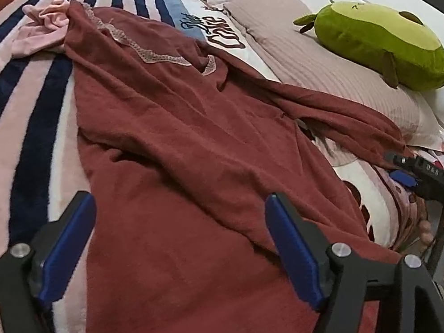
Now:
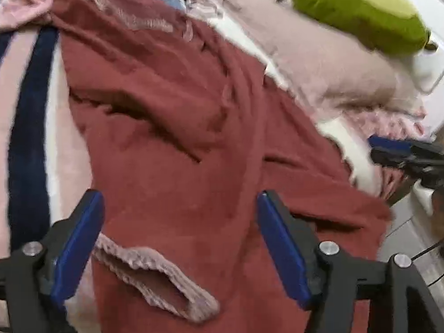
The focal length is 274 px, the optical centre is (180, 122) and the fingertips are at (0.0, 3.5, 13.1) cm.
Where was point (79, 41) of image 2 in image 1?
[91, 76]
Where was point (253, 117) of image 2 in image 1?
[270, 164]
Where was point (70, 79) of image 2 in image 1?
[80, 117]
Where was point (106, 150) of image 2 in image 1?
[112, 198]
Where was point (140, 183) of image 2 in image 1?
[145, 237]
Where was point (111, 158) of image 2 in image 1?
[116, 207]
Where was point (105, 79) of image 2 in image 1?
[115, 121]
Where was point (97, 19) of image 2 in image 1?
[110, 54]
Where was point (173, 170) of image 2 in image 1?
[180, 224]
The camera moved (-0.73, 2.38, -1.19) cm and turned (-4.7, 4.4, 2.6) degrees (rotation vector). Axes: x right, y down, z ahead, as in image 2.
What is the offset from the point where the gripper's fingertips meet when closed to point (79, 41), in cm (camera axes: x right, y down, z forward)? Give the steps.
Same point in image 1: (91, 76)
Lens distortion: too large to triangulate
Depth ≈ 30.3 cm
Right of the camera ≈ -12.1 cm
Down from the camera ≈ -9.7 cm
Offset = (right, down, depth) - fingertips = (-12.1, -9.7, 30.3) - (0.0, 3.5, 13.1) = (-12.1, -13.2, 17.2) cm
Between the fingers? no
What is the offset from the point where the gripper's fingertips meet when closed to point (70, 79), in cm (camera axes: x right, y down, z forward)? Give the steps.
Same point in image 1: (80, 117)
Lens distortion: too large to triangulate
Depth ≈ 26.7 cm
Right of the camera ≈ -11.4 cm
Down from the camera ≈ -4.5 cm
Offset = (right, down, depth) - fingertips = (-11.4, -4.5, 26.7) - (0.0, 3.5, 13.1) = (-11.4, -8.0, 13.6) cm
Between the fingers? no
